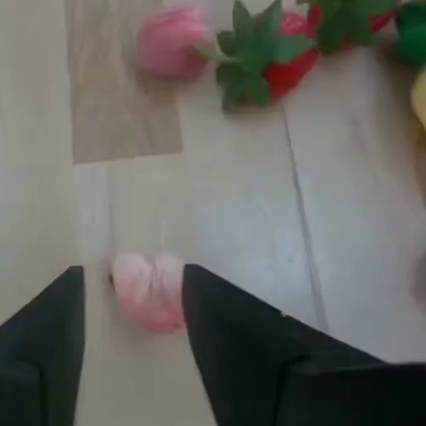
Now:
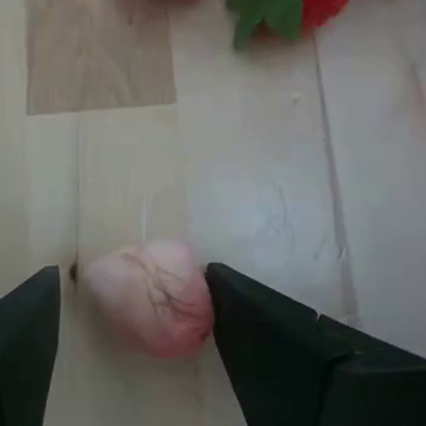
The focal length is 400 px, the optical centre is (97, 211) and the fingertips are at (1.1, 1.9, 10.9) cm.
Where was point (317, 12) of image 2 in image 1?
[280, 88]
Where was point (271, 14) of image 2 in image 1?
[247, 89]
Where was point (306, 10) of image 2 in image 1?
[272, 87]
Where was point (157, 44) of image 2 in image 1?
[167, 110]
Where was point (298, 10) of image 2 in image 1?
[265, 87]
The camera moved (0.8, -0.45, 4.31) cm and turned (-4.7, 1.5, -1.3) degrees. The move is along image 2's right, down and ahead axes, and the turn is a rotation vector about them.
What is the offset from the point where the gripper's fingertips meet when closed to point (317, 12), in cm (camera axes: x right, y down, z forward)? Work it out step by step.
In image 1: (280, 88)
Lens distortion: small
Corrected for the turn = (280, 88) rotated by (4.7, -1.5, 1.3) degrees = (276, 57)
Disparity in y = 57 - 12 = 45 px
Pixels from centre = 57 - 211 = -154 px
Depth = (focal length × move down - pixels from centre × move ahead) / disparity = (400 × (-0.45) - (-154) × 4.31) / 45 = (-180 - (-663.74)) / 45 = 483.74 / 45 = 10.7 cm
Right of the camera = (x - centre x) × depth / focal length = (317 - 97) × 10.7 / 400 = 5.9 cm
Down from the camera = (y - centre y) × depth / focal length = (12 - 211) × 10.7 / 400 = -5.3 cm
From the fingertips = (right, down, depth) - fingertips = (5.9, -5.3, 10.7) - (1.1, 1.9, 10.9) = (4.8, -7.2, -0.2) cm
If I closed now, would that point be between the fingertips? no
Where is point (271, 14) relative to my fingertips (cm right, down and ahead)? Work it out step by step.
In image 1: (247, 89)
Lens distortion: small
Corrected for the turn = (247, 89) rotated by (4.7, -1.5, 1.3) degrees = (242, 57)
Disparity in y = 57 - 14 = 43 px
Pixels from centre = 57 - 211 = -154 px
Depth = (focal length × move down - pixels from centre × move ahead) / disparity = (400 × (-0.45) - (-154) × 4.31) / 43 = (-180 - (-663.74)) / 43 = 483.74 / 43 = 11.2 cm
Right of the camera ≈ 5.0 cm
Down from the camera ≈ -5.6 cm
From the fingertips = (right, down, depth) - fingertips = (5.0, -5.6, 11.2) - (1.1, 1.9, 10.9) = (3.9, -7.5, 0.3) cm
If I closed now, would that point be between the fingertips? no
